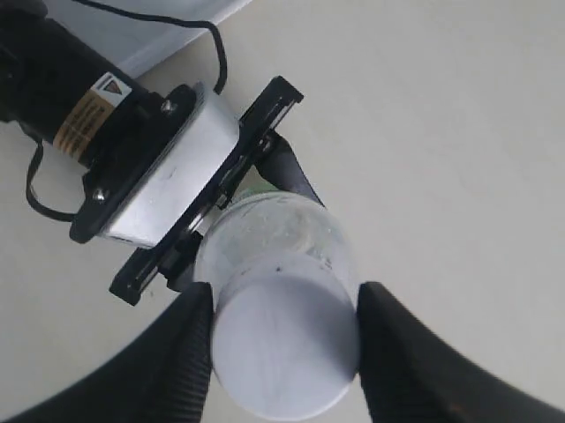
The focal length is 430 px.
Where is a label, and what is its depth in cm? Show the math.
Location: (104, 96)
Edges: (62, 150), (118, 79)
Span in pixels = √((118 − 62)² + (150 − 79)²) = 90 px
Physical span ≈ 4.8 cm
Distance = focal length × physical span ÷ span in pixels = 430 × 4.8 ÷ 90 = 22.9 cm
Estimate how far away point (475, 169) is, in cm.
36.0
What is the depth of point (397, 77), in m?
0.35
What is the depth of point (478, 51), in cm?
35.8
